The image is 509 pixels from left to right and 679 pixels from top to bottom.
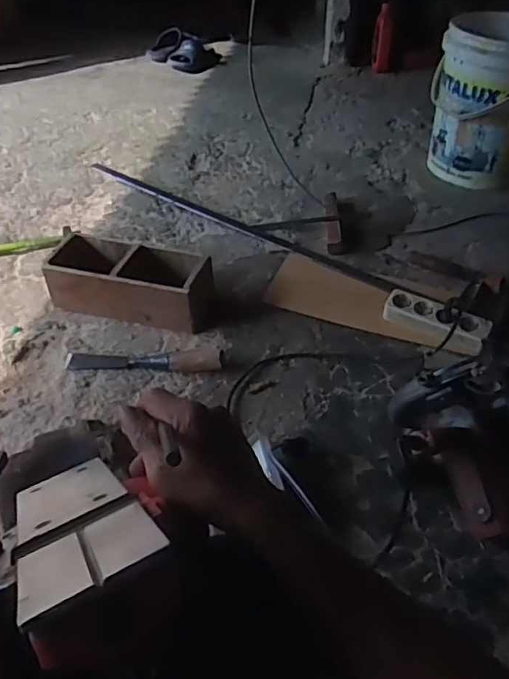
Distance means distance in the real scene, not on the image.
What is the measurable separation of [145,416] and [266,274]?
0.800m

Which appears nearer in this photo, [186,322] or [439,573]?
[439,573]

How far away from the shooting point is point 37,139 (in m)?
1.716

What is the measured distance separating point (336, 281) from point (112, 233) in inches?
21.90

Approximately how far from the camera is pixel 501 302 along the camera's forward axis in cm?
108.7

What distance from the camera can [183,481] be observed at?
39.7 centimetres

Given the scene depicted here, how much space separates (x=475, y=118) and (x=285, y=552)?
51.62 inches

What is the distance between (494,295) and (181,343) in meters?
0.628

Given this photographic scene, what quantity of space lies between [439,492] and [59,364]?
0.692 m

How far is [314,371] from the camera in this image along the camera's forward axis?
1.008 m

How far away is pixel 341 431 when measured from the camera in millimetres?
870

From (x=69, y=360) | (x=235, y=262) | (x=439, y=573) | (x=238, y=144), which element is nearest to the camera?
(x=439, y=573)

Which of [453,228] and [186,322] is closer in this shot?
[186,322]

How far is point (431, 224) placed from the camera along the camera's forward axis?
4.607 ft

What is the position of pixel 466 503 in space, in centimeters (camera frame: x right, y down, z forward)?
(28.5, 22.1, 74.3)

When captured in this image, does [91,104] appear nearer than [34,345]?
No

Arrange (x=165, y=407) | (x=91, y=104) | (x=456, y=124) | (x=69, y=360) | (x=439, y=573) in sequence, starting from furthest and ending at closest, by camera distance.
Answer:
(x=91, y=104)
(x=456, y=124)
(x=69, y=360)
(x=439, y=573)
(x=165, y=407)

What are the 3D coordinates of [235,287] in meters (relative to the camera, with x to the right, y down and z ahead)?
(-0.040, -0.108, 1.180)

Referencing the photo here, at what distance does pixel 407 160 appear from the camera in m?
1.612

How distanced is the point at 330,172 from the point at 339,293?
0.549m

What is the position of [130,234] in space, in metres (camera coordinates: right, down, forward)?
(-0.293, -0.248, 1.361)

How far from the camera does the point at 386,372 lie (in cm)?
101.5

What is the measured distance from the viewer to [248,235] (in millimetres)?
1302
